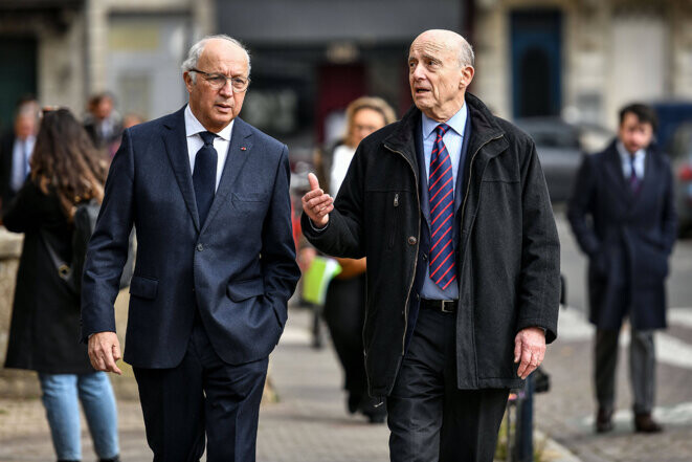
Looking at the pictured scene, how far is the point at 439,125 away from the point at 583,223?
17.1 ft

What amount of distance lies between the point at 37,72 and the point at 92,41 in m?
1.25

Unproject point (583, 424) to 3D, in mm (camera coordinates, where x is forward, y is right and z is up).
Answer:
(12534, 1485, -1210)

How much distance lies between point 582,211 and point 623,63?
98.1 feet

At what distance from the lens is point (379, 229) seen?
7.20 meters

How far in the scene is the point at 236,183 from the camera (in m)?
7.04

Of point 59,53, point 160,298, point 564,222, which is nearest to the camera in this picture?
point 160,298

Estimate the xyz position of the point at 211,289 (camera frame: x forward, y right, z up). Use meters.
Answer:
(6.87, -0.46, -0.20)

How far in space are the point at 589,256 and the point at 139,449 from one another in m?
3.11

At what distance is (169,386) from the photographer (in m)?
6.96

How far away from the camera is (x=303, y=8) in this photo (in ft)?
132

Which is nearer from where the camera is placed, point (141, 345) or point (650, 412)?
point (141, 345)

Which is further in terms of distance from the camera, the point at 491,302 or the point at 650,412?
the point at 650,412

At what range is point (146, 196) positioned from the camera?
7000 millimetres

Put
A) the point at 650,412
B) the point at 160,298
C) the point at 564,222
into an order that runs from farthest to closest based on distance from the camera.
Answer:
the point at 564,222 > the point at 650,412 > the point at 160,298

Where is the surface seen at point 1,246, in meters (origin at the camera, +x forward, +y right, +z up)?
(12.49, -2.14, -0.10)

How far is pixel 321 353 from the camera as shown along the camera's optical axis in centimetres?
1686

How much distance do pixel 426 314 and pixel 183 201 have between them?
94cm

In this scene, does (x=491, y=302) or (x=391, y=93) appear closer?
(x=491, y=302)

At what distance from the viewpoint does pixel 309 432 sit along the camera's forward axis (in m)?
11.8

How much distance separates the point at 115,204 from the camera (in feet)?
23.0

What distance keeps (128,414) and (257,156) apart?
554 cm

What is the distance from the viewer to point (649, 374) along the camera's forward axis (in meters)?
12.0
